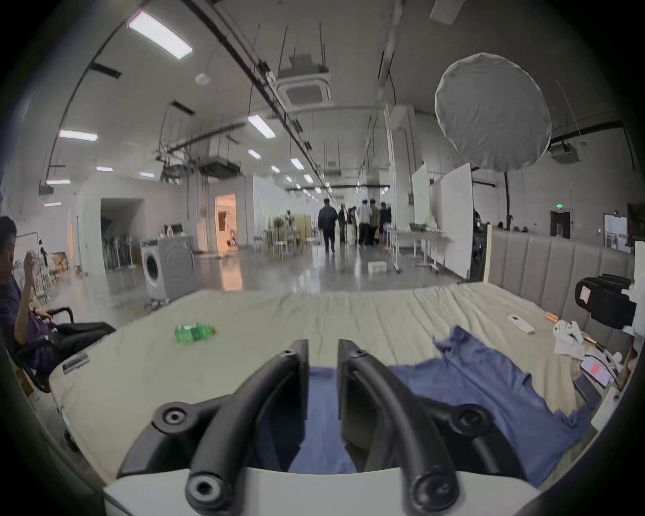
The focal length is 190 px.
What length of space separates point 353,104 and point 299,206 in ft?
15.035

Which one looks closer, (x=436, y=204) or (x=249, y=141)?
(x=436, y=204)

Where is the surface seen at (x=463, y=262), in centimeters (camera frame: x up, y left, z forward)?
(-6.6, -221.7, 250.5)

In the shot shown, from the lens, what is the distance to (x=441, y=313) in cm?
69.9

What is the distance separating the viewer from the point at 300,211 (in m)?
7.846

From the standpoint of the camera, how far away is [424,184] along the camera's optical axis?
3657 mm

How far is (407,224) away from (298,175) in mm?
5005

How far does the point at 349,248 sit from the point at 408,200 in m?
2.552

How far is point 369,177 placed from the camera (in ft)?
23.659

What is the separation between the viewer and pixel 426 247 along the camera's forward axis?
4.024 meters

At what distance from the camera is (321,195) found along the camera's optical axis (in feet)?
25.131

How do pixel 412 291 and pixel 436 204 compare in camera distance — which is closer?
pixel 412 291

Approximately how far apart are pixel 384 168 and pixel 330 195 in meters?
2.488

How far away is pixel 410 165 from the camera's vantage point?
5.398 meters

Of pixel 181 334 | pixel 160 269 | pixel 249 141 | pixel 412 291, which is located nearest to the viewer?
pixel 181 334

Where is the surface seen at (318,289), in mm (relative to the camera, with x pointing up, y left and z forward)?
(-441, 55, 2754)

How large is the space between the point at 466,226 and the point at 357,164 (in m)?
6.276

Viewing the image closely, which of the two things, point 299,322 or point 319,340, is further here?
point 299,322

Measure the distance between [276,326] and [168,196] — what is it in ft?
26.256

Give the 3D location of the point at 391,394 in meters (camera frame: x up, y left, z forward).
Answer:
(-0.050, -0.025, 0.056)

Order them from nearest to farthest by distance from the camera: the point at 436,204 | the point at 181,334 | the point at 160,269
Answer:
1. the point at 181,334
2. the point at 160,269
3. the point at 436,204

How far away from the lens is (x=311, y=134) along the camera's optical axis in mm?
6788

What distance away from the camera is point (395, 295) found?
971mm
